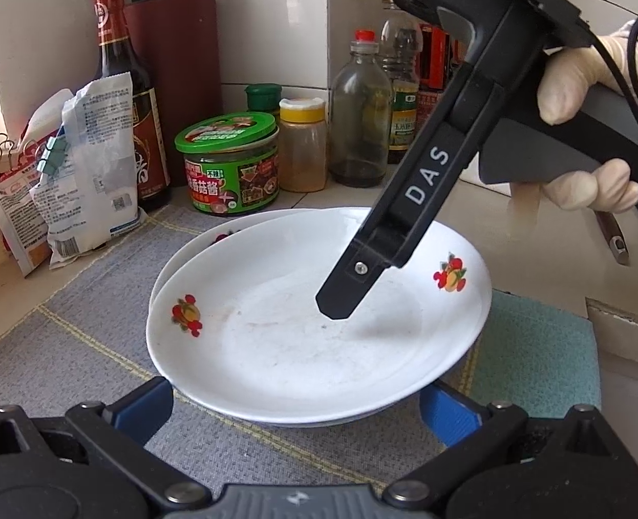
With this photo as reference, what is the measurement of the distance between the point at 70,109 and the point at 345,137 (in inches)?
10.96

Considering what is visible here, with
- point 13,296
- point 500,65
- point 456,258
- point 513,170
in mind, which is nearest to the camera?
point 500,65

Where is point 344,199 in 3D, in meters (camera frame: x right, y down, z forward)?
(0.027, -0.064, 0.405)

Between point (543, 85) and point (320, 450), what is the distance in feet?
0.654

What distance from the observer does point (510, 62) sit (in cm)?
11.1

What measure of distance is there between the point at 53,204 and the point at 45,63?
0.181 metres

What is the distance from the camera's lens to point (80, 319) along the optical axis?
248mm

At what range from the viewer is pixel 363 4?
39.2cm

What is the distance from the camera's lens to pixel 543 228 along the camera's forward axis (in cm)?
37.9

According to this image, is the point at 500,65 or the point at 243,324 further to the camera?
the point at 243,324

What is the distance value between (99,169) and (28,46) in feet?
0.610

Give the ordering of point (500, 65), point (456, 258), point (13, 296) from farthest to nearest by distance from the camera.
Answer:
1. point (13, 296)
2. point (456, 258)
3. point (500, 65)

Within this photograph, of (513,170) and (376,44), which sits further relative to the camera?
(376,44)

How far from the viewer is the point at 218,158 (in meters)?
0.336

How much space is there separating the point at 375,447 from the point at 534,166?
162mm

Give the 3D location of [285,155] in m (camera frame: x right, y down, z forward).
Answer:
(-0.035, -0.111, 0.397)

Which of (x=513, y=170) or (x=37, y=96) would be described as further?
(x=37, y=96)

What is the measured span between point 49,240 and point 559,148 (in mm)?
397

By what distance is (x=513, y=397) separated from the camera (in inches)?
8.02

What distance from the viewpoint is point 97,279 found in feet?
0.942

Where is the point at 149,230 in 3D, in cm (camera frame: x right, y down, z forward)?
(-16.5, -3.0, 34.7)

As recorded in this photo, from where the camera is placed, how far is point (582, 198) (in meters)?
0.147

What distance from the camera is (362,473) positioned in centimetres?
16.9
